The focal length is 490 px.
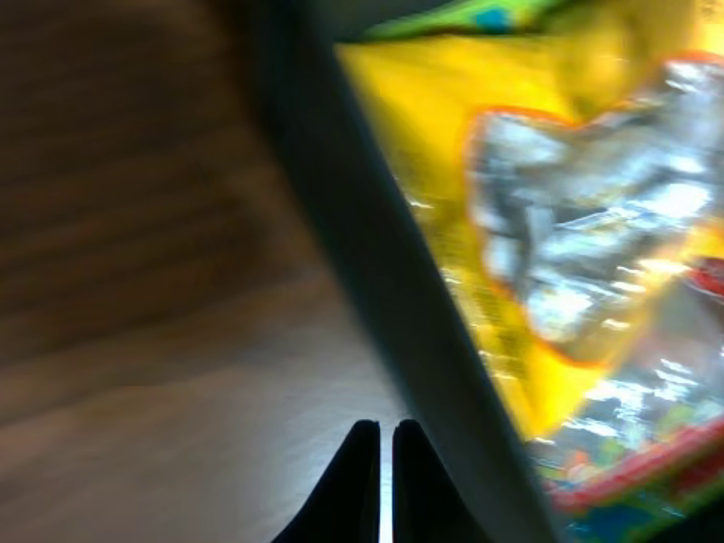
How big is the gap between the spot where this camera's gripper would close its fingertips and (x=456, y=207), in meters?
0.05

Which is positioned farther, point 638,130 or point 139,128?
point 139,128

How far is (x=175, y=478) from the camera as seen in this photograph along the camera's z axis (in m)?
0.14

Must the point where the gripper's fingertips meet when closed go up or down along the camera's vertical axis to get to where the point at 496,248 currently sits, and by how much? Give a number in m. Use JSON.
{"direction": "up", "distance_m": 0.039}

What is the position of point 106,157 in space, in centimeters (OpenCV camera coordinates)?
(-7.1, -3.2, 13.9)

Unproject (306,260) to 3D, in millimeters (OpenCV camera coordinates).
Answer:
(-17, -3, 151)

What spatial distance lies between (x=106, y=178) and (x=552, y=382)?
0.424 feet

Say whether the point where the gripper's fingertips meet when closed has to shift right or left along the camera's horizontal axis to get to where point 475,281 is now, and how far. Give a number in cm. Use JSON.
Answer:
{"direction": "right", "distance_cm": 2.2}

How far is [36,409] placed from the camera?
136mm

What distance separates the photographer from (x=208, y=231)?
5.70 inches

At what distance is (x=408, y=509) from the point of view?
0.06 metres

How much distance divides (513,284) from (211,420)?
96mm

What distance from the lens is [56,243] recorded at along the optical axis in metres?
0.14

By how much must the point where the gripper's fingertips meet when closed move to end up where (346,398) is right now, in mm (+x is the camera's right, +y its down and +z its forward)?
(-8, 6, 58)

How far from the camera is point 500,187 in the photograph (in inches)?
4.24

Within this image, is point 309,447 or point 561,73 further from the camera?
point 309,447

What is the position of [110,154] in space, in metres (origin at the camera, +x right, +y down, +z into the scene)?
(-0.070, -0.033, 0.139)

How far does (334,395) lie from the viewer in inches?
6.00

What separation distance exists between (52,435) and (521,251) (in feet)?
0.44

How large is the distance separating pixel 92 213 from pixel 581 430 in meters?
0.15

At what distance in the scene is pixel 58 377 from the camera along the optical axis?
0.450ft

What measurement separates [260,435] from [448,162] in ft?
0.32

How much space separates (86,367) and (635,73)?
16.1 centimetres

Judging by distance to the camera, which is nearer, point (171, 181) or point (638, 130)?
point (638, 130)

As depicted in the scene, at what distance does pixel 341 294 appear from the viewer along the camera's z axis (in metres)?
0.15
